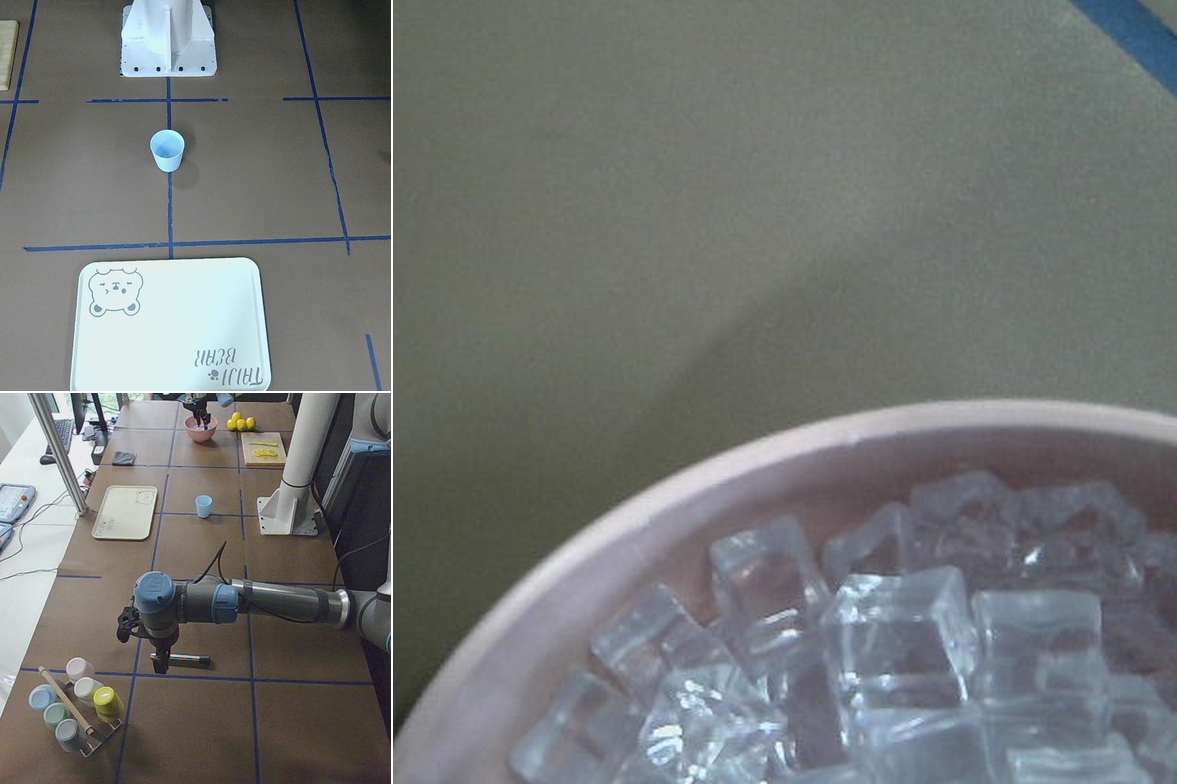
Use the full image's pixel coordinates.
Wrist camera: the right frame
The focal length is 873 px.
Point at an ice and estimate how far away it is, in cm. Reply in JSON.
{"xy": [925, 692], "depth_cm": 16.3}
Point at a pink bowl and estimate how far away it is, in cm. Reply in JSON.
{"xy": [660, 510], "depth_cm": 12.3}
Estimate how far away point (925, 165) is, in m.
0.209
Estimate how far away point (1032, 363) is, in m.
0.211
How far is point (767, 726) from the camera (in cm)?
16.8
